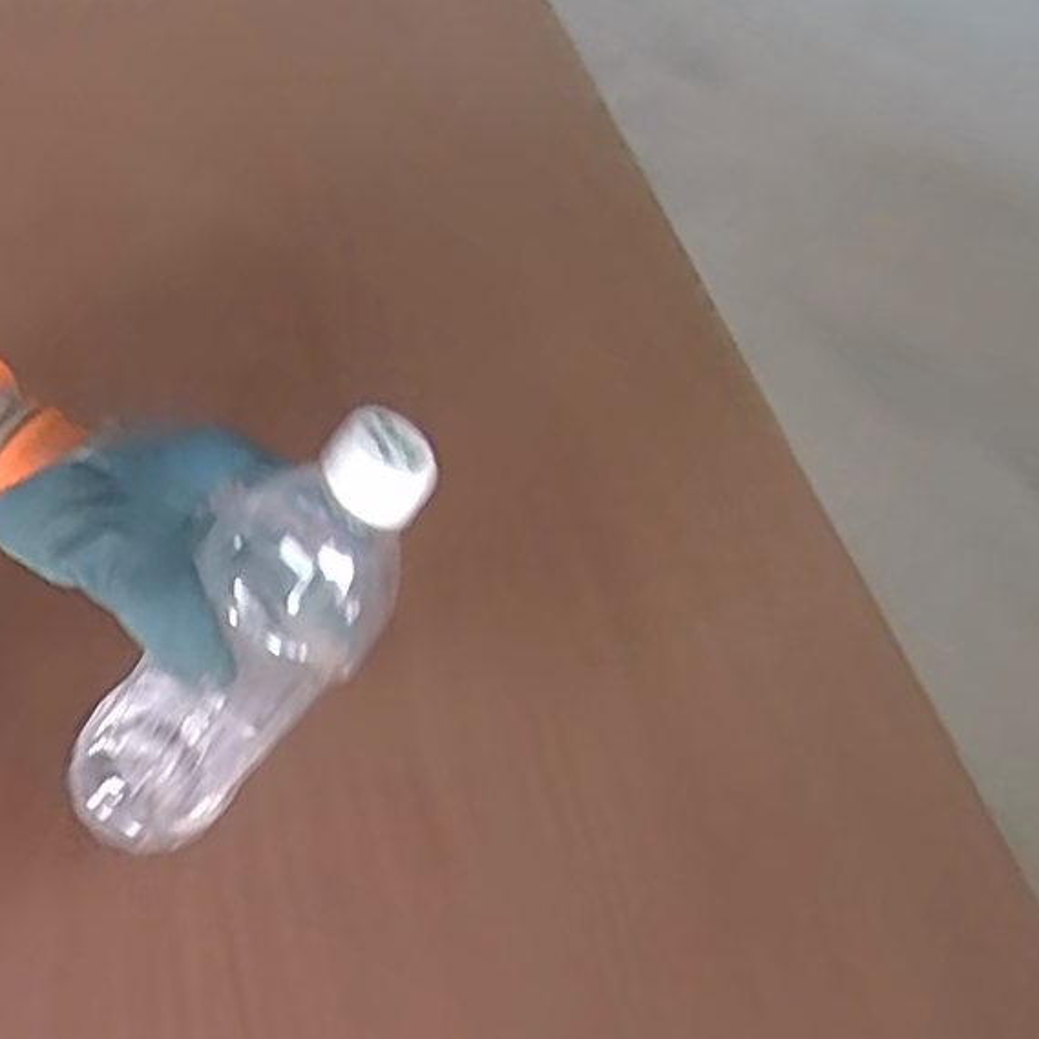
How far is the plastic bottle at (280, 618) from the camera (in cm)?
39.4
